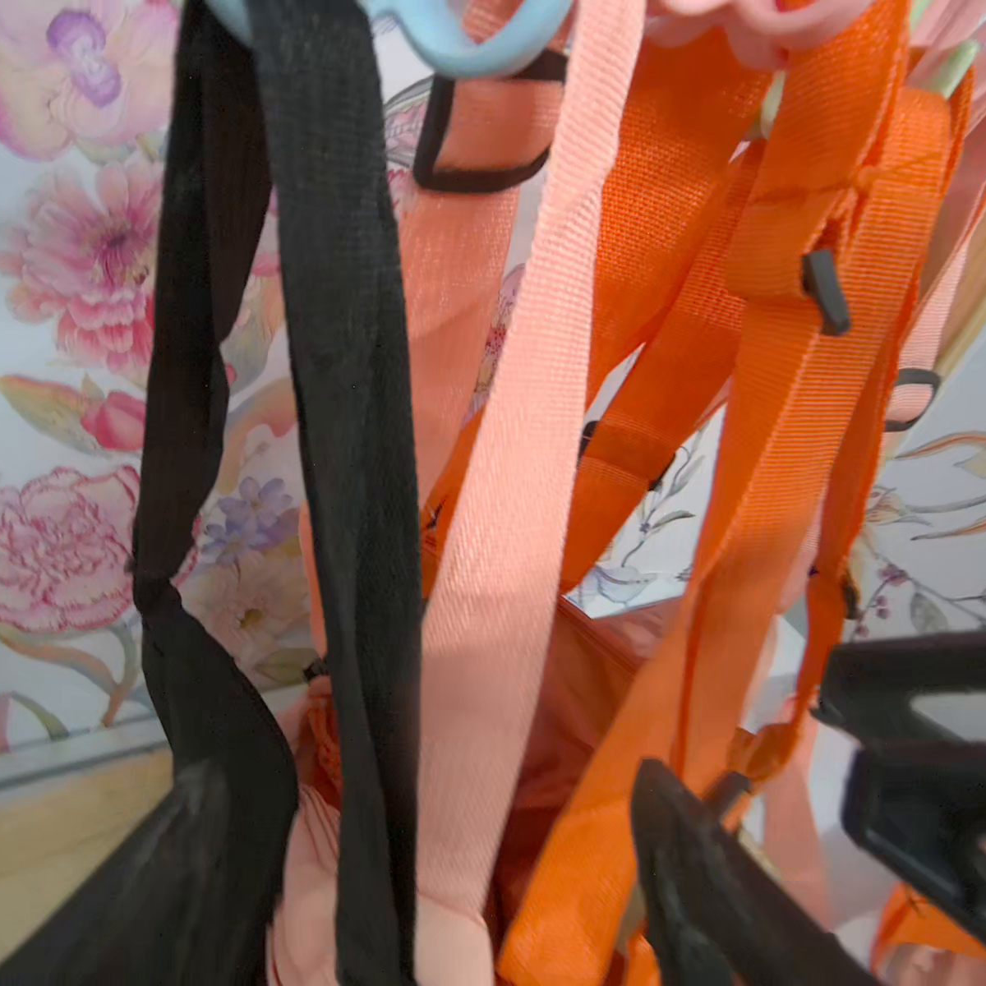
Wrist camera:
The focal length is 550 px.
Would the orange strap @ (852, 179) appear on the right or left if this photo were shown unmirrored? Right
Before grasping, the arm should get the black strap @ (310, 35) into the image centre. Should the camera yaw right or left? Left
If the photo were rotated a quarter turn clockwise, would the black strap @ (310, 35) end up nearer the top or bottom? Top
